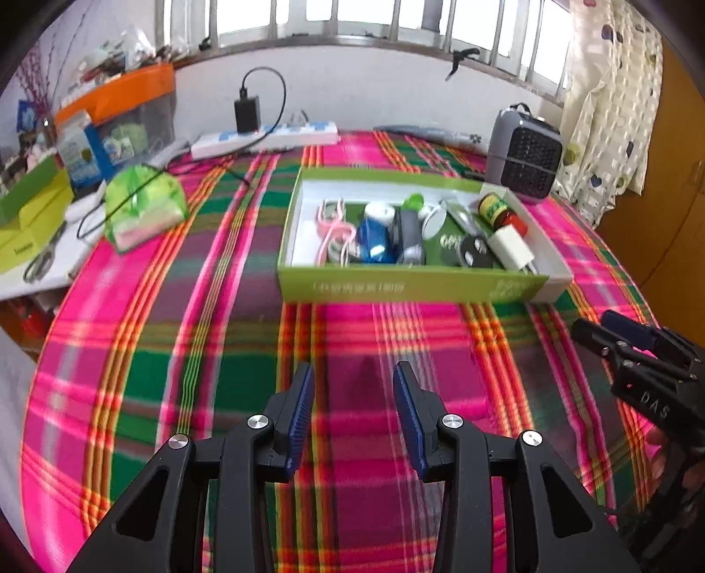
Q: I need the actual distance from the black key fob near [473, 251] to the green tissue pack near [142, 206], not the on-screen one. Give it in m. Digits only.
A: 0.310
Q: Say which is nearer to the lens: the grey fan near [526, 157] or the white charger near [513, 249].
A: white charger
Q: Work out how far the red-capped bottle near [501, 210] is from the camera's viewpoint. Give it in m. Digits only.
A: 0.240
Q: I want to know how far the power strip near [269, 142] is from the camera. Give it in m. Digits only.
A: 0.375
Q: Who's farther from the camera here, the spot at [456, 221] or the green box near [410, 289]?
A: spot at [456, 221]
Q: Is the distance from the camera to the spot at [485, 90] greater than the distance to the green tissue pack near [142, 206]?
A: yep
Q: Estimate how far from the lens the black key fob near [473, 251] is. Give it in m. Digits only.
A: 0.203
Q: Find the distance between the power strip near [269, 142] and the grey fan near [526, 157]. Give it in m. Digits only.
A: 0.388
